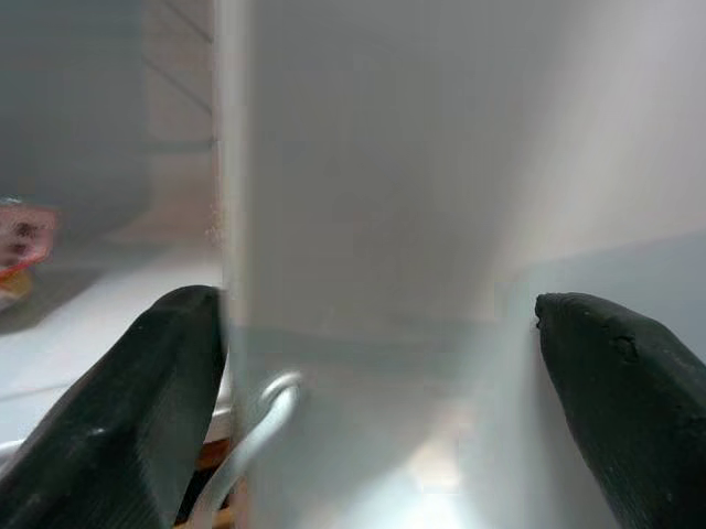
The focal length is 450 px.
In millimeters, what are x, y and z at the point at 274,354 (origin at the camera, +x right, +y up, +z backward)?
(-15, -19, -91)

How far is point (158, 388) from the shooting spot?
6.3cm

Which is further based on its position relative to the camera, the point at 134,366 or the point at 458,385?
the point at 458,385

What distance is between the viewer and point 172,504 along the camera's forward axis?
71 mm

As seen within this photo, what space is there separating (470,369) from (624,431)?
0.133 ft

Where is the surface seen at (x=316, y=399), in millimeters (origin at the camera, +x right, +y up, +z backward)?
(-7, -31, -98)

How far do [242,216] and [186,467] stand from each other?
0.044m

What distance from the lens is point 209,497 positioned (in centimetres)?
8.3

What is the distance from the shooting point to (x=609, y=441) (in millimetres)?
74

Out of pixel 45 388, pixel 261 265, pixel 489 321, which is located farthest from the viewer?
pixel 45 388

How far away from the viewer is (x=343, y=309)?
0.305 ft

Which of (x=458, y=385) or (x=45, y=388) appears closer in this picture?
(x=458, y=385)

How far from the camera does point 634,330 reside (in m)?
0.071

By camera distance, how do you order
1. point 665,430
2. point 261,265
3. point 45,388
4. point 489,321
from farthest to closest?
1. point 45,388
2. point 489,321
3. point 261,265
4. point 665,430

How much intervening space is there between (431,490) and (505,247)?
0.211 ft

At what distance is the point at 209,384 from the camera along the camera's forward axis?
0.083m

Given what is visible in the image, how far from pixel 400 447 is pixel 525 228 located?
6.0cm

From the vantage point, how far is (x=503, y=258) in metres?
0.102

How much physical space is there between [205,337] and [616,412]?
7.2 centimetres

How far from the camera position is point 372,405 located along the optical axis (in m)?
0.104

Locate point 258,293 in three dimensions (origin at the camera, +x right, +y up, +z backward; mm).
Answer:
(-17, -7, -85)

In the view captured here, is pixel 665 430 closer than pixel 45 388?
Yes

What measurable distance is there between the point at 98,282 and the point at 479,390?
26.1cm
